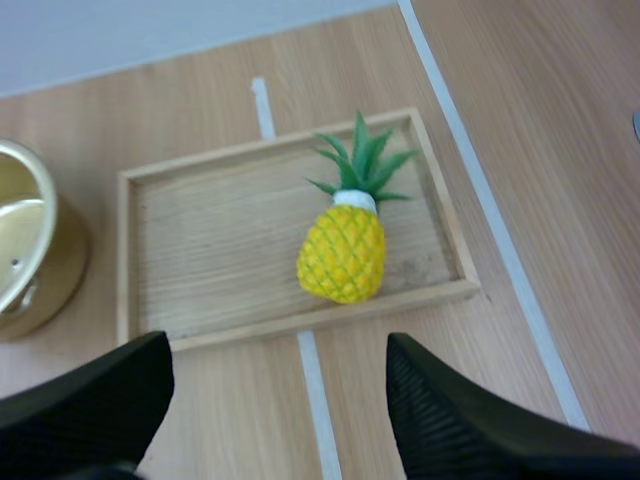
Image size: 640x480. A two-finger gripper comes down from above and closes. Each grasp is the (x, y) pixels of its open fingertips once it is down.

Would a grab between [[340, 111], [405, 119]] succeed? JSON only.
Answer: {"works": false, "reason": "slips"}

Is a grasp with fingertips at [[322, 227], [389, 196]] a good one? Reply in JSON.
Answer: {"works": false, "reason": "finger_hits_object"}

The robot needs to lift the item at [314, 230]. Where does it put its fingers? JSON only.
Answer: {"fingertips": [[322, 193], [395, 212]]}

